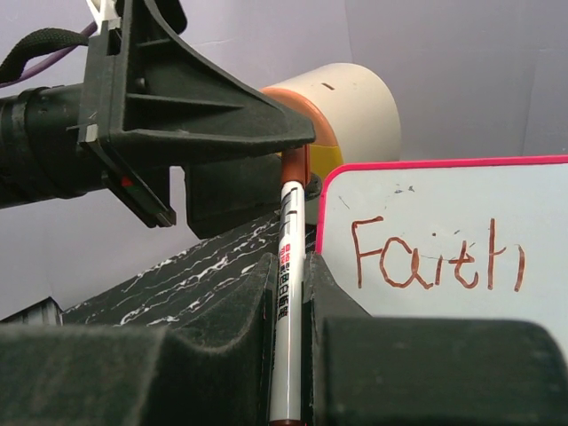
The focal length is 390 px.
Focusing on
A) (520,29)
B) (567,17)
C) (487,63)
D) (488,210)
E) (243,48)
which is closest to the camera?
(488,210)

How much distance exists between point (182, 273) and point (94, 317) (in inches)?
5.81

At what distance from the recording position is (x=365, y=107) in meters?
0.582

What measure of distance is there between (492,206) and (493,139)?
463 mm

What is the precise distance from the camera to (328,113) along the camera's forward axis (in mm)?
539

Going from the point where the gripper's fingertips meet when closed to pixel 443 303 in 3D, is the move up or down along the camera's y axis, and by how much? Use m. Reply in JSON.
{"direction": "down", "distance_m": 0.045}

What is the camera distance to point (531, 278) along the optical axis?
0.782 feet

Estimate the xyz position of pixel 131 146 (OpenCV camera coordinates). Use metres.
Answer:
(-0.059, -0.026, 0.156)

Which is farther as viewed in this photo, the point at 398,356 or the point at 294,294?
the point at 294,294

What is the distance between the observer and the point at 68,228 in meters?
0.670

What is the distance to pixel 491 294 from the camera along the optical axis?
249 millimetres

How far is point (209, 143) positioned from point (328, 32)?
743 millimetres

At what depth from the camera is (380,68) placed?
801mm

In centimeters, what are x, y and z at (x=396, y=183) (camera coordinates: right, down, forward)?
(8.8, -2.3, 29.4)

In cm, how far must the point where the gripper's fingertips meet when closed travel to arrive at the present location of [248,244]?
55.4

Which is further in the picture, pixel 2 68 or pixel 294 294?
pixel 2 68

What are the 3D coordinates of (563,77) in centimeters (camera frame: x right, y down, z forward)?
(39.7, -19.3, 51.6)

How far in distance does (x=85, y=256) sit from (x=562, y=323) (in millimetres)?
704

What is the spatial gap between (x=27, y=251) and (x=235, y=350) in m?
0.735

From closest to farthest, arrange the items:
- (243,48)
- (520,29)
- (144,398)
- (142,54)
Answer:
(144,398)
(142,54)
(520,29)
(243,48)

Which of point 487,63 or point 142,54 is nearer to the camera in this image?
point 142,54

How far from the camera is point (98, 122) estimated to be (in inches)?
6.31

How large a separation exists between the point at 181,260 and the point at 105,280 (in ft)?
0.498

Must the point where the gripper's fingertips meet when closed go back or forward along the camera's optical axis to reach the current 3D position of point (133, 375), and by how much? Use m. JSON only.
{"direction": "back", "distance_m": 0.118}

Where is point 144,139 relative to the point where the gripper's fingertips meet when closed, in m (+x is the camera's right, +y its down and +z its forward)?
(-0.058, -0.048, 0.005)

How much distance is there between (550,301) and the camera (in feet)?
0.757

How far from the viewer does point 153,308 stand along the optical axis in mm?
610
